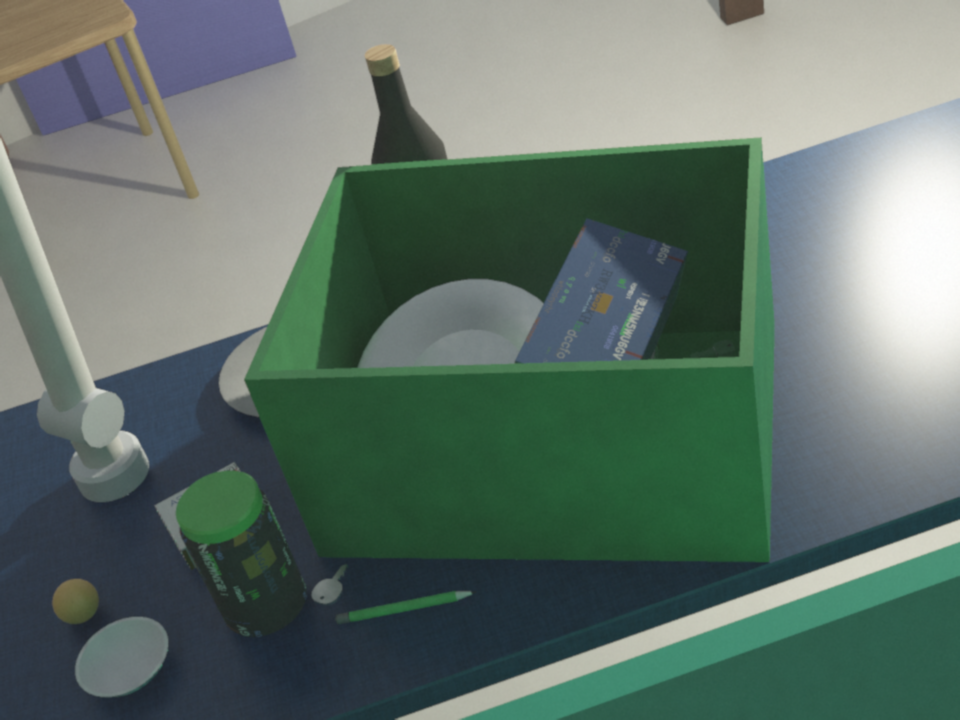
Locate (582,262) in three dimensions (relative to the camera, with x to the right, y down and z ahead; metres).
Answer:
(0.089, -0.085, 1.156)

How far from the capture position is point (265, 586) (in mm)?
1110

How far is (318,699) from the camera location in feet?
3.57

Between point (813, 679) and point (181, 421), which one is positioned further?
point (181, 421)

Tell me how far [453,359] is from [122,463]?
1.141 ft

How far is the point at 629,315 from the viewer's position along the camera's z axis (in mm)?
1122

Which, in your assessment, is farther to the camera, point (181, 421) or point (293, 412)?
point (181, 421)

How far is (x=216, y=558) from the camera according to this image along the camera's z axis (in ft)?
3.53

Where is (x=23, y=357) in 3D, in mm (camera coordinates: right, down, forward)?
(-950, -5, 2771)

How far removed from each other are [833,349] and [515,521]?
1.229 ft

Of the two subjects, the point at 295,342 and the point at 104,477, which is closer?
the point at 295,342

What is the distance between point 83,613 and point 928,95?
7.389 feet

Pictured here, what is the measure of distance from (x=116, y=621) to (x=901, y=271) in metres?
0.83

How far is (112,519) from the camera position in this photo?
1.30 m

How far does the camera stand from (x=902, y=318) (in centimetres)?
129.1

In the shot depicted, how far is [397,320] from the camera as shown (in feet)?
4.11

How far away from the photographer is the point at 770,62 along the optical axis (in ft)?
10.05
